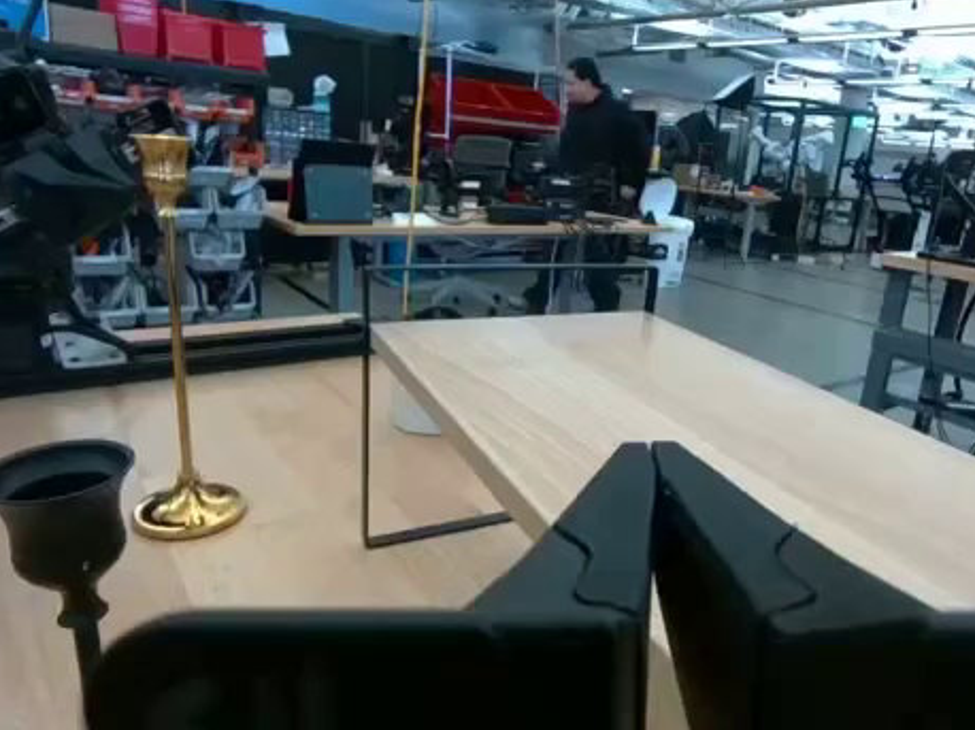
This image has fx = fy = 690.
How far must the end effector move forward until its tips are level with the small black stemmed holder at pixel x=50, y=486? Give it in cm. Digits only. 5.6
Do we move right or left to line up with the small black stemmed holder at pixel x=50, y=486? left
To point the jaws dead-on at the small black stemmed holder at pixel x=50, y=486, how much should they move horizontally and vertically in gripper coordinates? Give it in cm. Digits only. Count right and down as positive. -14.7, 3.9
